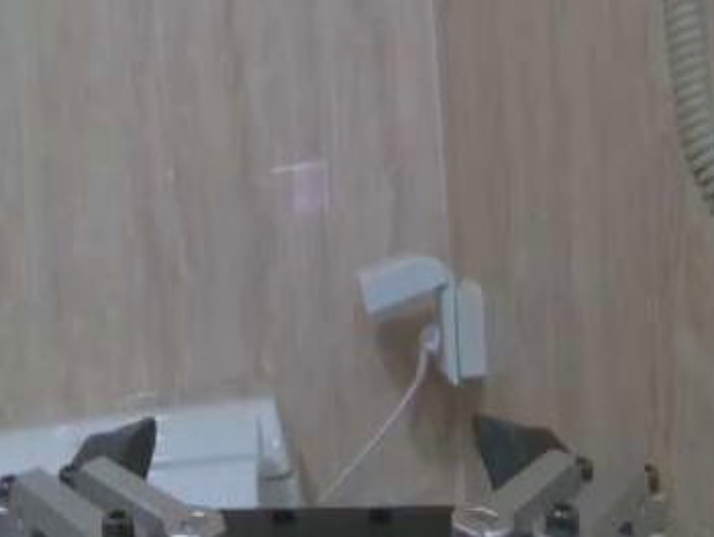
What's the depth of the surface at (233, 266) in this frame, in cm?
about 86.1cm
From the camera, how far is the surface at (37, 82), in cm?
about 82.7cm
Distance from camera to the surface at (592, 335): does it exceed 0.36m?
yes
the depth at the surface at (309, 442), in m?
about 0.875m
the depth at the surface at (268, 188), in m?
about 0.864m
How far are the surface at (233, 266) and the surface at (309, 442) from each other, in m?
about 0.199m
